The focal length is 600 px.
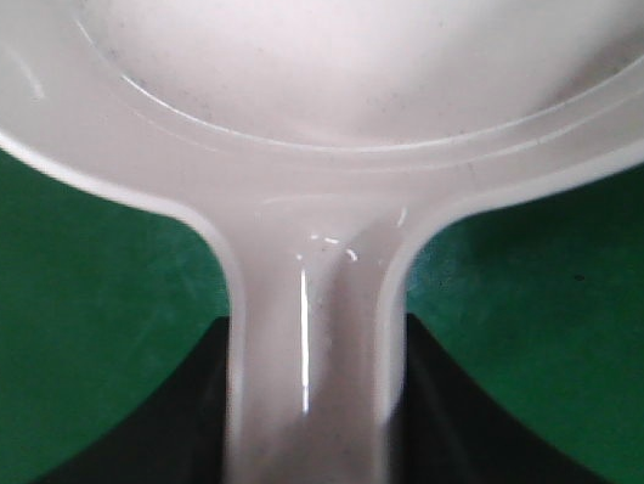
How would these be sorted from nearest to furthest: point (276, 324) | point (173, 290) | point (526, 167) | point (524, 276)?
point (276, 324), point (526, 167), point (524, 276), point (173, 290)

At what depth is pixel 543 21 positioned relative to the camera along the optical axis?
14.1cm

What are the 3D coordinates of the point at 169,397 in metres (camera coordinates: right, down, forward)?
(-0.021, 0.021, 0.084)

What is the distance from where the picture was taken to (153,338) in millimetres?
237

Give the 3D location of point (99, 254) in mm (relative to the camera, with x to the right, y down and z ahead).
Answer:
(-86, 5, 231)

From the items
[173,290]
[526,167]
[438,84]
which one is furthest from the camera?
[173,290]

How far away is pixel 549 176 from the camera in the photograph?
0.127 meters

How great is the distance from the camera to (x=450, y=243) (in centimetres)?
19.4

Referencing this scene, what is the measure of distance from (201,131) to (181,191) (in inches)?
1.19

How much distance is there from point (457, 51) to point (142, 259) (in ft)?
0.458

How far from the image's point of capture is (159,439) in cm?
7.3

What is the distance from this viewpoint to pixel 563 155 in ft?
0.420

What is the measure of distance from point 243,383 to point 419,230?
0.136 ft

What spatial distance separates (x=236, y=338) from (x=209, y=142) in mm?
63

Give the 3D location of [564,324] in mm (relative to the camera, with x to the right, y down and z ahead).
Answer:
(76, 26, 192)

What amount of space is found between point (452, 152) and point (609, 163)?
0.033m

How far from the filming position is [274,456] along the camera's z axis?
7.2cm

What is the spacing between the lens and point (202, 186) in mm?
129

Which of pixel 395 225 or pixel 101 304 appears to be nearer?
pixel 395 225

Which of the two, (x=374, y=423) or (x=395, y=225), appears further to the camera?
(x=395, y=225)

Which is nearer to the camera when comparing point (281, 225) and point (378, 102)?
point (281, 225)

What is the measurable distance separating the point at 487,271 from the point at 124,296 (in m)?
0.136

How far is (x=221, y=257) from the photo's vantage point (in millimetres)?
111
